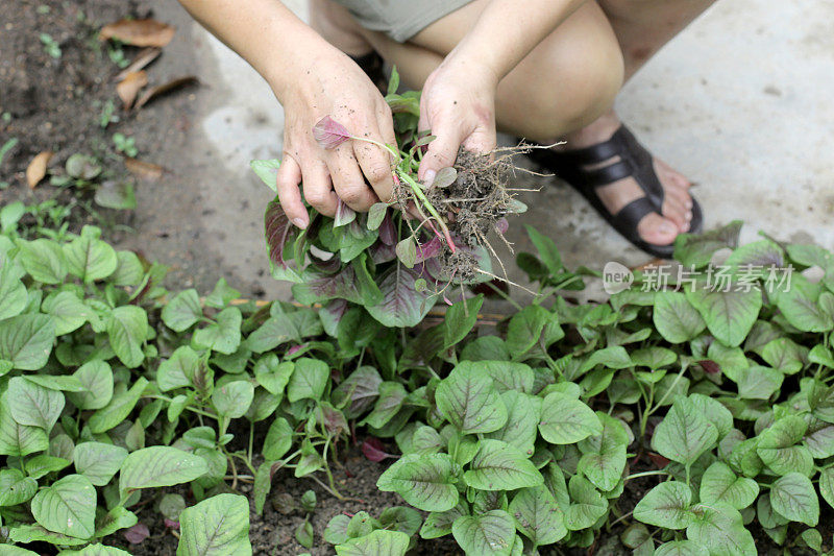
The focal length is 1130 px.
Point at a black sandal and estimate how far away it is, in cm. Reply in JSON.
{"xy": [615, 173], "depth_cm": 122.7}
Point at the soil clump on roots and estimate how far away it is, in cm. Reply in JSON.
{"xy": [476, 208], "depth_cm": 87.7}
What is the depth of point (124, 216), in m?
1.272
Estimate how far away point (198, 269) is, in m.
1.228
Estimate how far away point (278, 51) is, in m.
0.922
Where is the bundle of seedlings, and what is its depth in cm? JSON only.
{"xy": [398, 227], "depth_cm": 92.3}
